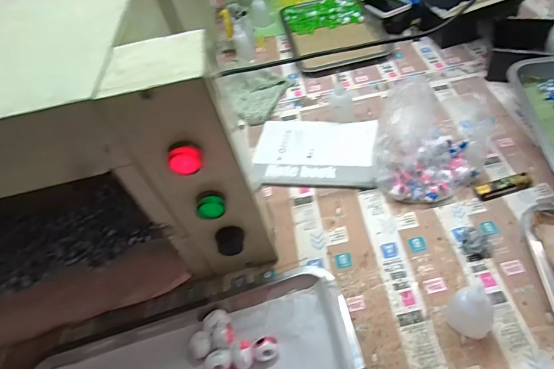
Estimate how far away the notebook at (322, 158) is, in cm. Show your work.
Opposite edges: (253, 151), (373, 154)
Physical size ≈ 19.4 cm
Apparent size = √((373 − 253)² + (154 − 151)²) = 120 px
Focal length ≈ 370 px
Depth = focal length × physical size / apparent size = 370 × 19.4 / 120 = 59.8 cm
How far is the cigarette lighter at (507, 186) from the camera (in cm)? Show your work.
Opposite edges: (475, 194), (532, 178)
Physical size ≈ 8.2 cm
Apparent size = √((532 − 475)² + (194 − 178)²) = 59 px
Depth = focal length × physical size / apparent size = 370 × 8.2 / 59 = 51.4 cm
